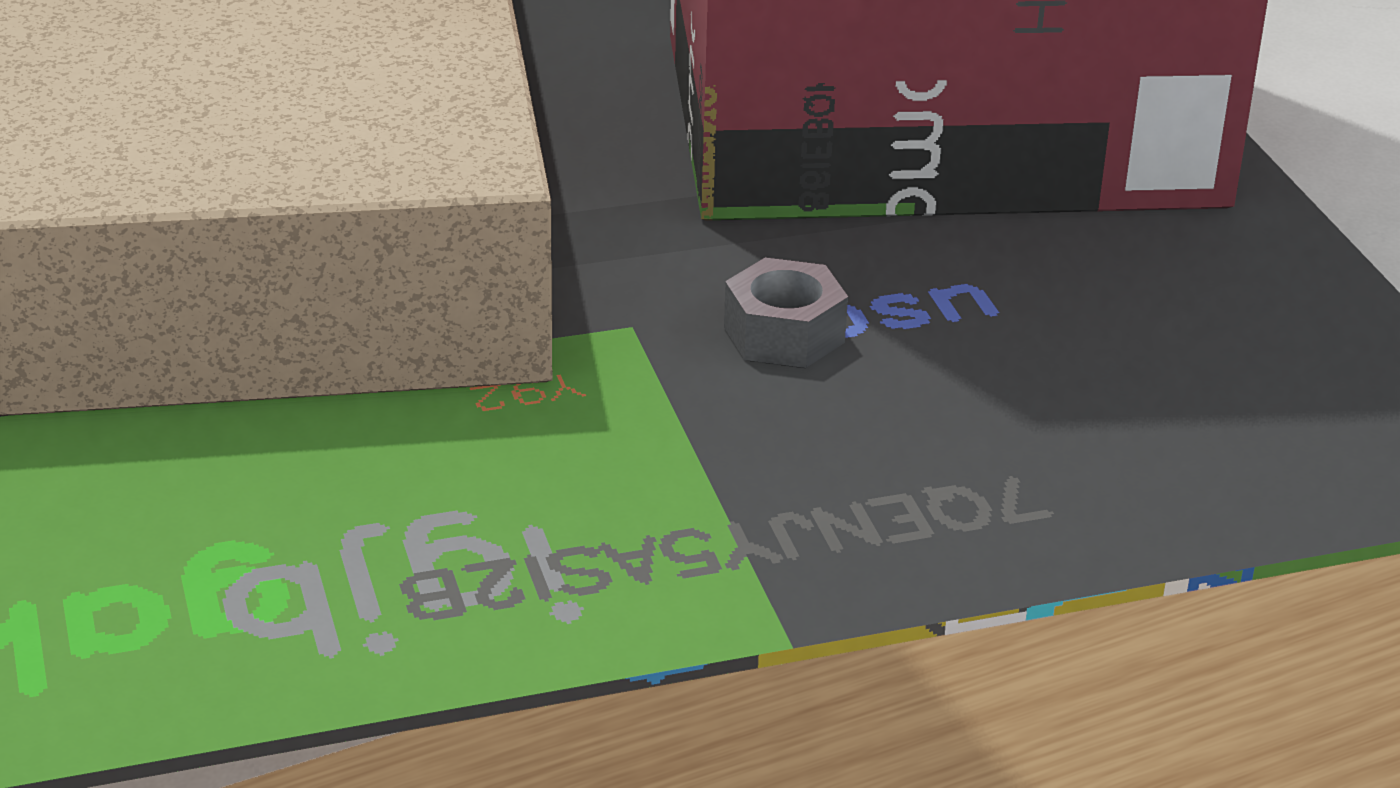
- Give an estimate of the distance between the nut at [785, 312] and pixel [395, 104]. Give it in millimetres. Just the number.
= 65
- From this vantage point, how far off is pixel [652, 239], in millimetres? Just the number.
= 412
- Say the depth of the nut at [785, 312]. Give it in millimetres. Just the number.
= 380
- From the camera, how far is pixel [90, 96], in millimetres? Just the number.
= 380
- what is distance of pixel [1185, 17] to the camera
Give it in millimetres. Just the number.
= 403
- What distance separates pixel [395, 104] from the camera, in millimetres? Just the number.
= 381
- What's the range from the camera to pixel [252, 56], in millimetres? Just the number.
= 392
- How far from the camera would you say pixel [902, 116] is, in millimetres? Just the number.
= 409
